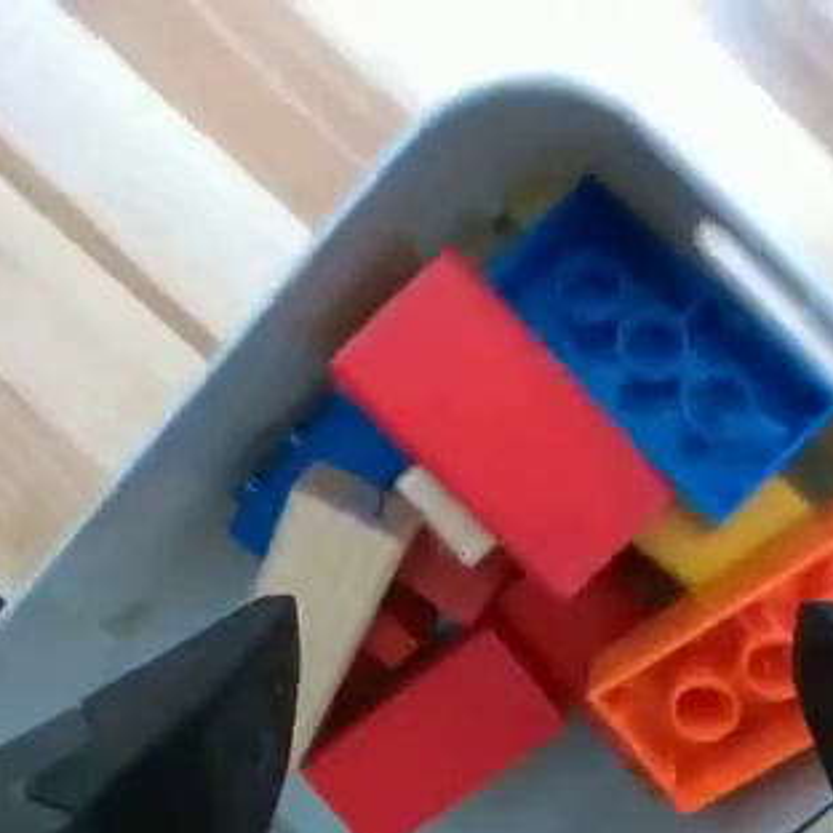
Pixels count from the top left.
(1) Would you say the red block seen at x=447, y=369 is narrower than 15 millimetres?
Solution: no
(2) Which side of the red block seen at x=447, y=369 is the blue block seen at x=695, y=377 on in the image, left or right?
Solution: right
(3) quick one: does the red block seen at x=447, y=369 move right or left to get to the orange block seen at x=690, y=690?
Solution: right
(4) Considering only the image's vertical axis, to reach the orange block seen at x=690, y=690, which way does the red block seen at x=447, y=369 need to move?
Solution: down
